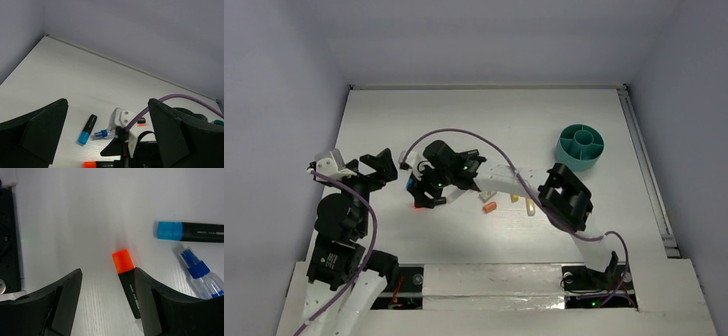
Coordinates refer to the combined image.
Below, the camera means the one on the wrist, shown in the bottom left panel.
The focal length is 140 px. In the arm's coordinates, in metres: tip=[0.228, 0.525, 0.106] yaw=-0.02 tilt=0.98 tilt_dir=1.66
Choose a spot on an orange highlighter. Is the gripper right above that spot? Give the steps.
Orange highlighter: at (126, 280)
Going straight down, the gripper lands at: (116, 269)
Offset right in the image: about 0.015 m
Offset up in the image: about -0.016 m
Image right, in the arm's axes = (cos(yaw), sin(yaw)) = (cos(-0.02), sin(-0.02)) = (1.000, -0.020)
Image up, in the arm's axes = (-sin(yaw), cos(yaw)) = (0.020, 1.000)
Move = offset right * image right + offset up * image up = 0.015 * (1.000, -0.020) + (-0.016) * (0.020, 1.000) = (0.015, -0.016) m
Target = tip + move = (0.228, 0.525) + (0.015, -0.016) = (0.243, 0.509) m
Length of the move = sqrt(0.015^2 + (-0.016)^2) = 0.022 m
Lined up (within 0.02 m)? 0.022 >= 0.02, so no
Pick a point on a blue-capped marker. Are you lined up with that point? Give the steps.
Blue-capped marker: at (190, 232)
Going straight down, the gripper lands at: (116, 269)
Offset right in the image: about 0.105 m
Offset up in the image: about 0.049 m
Image right, in the arm's axes = (cos(yaw), sin(yaw)) = (cos(-0.02), sin(-0.02)) = (1.000, -0.020)
Image up, in the arm's axes = (-sin(yaw), cos(yaw)) = (0.020, 1.000)
Move = offset right * image right + offset up * image up = 0.105 * (1.000, -0.020) + 0.049 * (0.020, 1.000) = (0.106, 0.047) m
Target = tip + move = (0.228, 0.525) + (0.106, 0.047) = (0.334, 0.572) m
Length of the move = sqrt(0.106^2 + 0.047^2) = 0.116 m
Lined up (within 0.02 m)? 0.116 >= 0.02, so no
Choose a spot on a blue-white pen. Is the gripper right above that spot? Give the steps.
Blue-white pen: at (202, 274)
Going straight down, the gripper lands at: (116, 269)
Offset right in the image: about 0.113 m
Offset up in the image: about -0.008 m
Image right, in the arm's axes = (cos(yaw), sin(yaw)) = (cos(-0.02), sin(-0.02)) = (1.000, -0.020)
Image up, in the arm's axes = (-sin(yaw), cos(yaw)) = (0.020, 1.000)
Move = offset right * image right + offset up * image up = 0.113 * (1.000, -0.020) + (-0.008) * (0.020, 1.000) = (0.113, -0.010) m
Target = tip + move = (0.228, 0.525) + (0.113, -0.010) = (0.341, 0.515) m
Length of the move = sqrt(0.113^2 + (-0.010)^2) = 0.113 m
Lined up (within 0.02 m)? 0.113 >= 0.02, so no
